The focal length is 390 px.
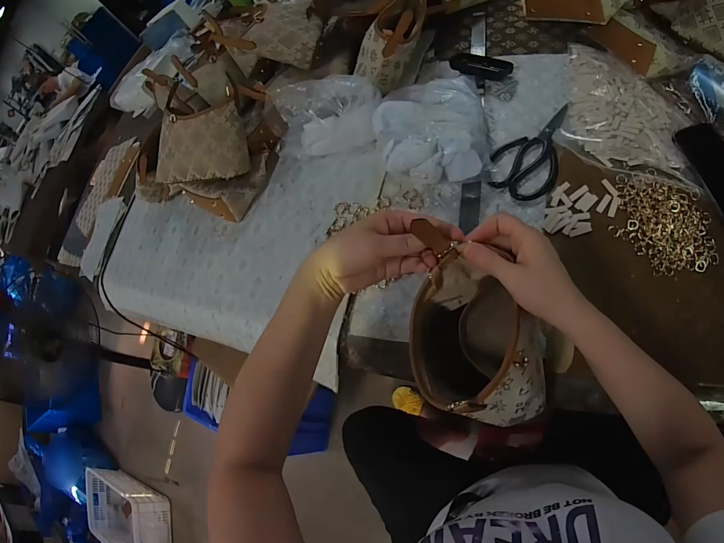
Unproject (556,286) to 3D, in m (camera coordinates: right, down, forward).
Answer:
(0.168, 0.013, 0.310)

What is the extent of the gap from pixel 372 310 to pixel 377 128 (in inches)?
10.66

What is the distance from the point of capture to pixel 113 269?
0.939 m

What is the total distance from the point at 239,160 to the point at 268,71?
0.845 ft

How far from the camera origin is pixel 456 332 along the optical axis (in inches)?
16.30

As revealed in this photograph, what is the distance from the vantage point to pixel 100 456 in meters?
1.844

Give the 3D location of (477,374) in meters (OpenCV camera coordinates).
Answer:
(0.116, 0.105, 0.375)

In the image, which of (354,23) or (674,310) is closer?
(674,310)

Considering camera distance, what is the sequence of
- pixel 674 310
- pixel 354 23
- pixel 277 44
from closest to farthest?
pixel 674 310 < pixel 277 44 < pixel 354 23

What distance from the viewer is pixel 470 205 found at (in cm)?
53.3

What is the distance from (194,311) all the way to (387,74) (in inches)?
22.27

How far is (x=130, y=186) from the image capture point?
109.3cm

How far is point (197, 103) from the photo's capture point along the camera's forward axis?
758 mm

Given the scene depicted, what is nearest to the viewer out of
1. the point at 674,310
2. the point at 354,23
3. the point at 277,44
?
the point at 674,310

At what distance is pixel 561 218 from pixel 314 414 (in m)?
1.132

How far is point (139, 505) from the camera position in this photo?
54.38 inches

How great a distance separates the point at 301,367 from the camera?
360 millimetres

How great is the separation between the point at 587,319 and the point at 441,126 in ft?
1.118

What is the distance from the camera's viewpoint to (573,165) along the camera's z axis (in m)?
0.475

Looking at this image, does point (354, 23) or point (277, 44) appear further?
point (354, 23)

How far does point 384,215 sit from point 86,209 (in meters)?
1.423

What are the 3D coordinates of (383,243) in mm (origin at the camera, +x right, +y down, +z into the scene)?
(20, -26, 368)
